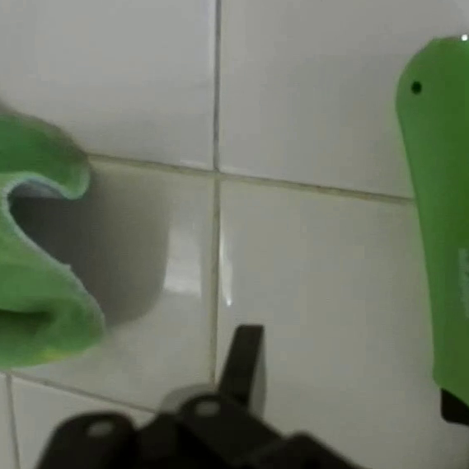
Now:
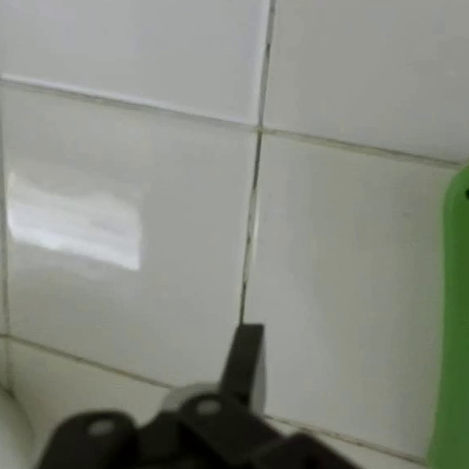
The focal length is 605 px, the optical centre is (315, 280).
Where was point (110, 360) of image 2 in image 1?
hidden
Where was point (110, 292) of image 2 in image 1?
[331, 379]
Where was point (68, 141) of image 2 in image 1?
[294, 230]
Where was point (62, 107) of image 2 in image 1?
[289, 197]
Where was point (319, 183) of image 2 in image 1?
out of view
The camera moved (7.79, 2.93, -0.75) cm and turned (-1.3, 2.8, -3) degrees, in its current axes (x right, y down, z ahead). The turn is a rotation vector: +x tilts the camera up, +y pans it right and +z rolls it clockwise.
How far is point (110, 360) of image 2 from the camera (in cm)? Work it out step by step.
Same point in image 1: hidden, so can't triangulate
Estimated depth ~ 26.4 cm
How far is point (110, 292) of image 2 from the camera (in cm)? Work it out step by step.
Same point in image 1: (331, 379)
Lens distortion: small
With the camera's turn undone = (331, 379) rotated by (1.3, -2.8, 3) degrees = (297, 365)
Disparity in x = 297 - 110 = 187 px
Pixels from centre = 297 - 315 = -18 px
Depth = (focal length * move right - pixels from centre * move ahead) / disparity = (605 * 7.79 - (-18) * (-0.75)) / 187 = (4712.95 - 13.5) / 187 = 4699.45 / 187 = 25.1 cm
